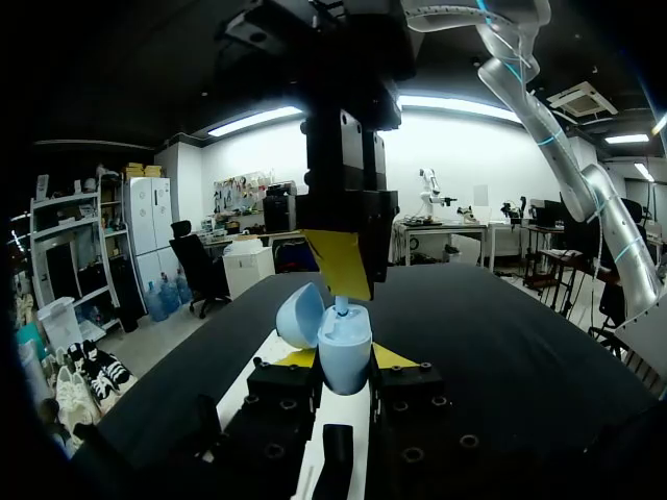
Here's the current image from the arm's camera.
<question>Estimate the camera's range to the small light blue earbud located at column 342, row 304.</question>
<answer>10.9 cm.</answer>
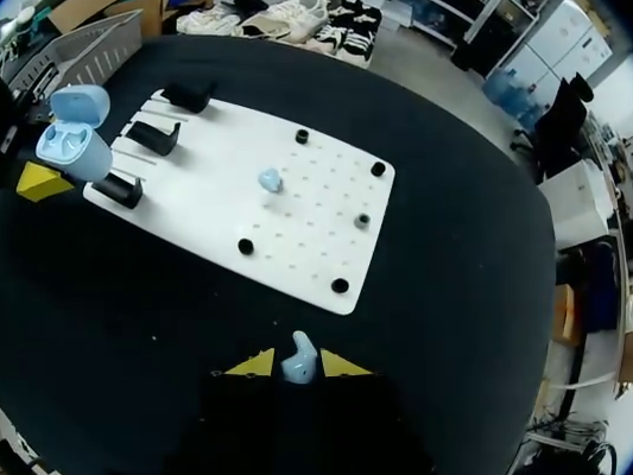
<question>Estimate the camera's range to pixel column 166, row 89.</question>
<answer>19.8 cm.</answer>
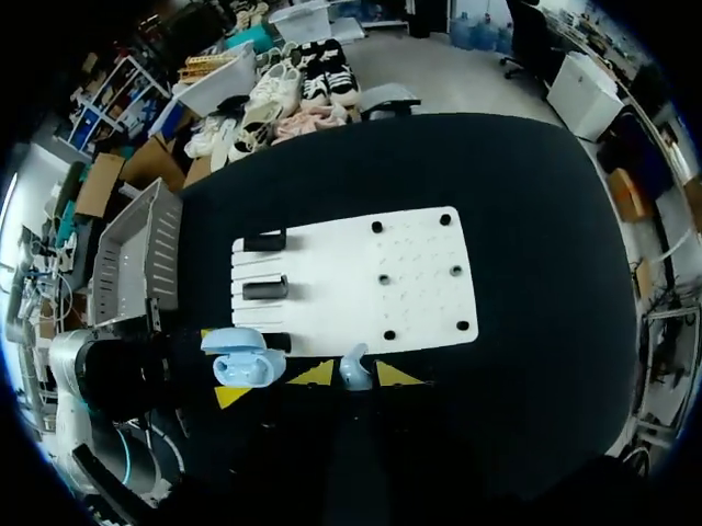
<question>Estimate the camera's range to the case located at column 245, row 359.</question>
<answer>13.2 cm.</answer>
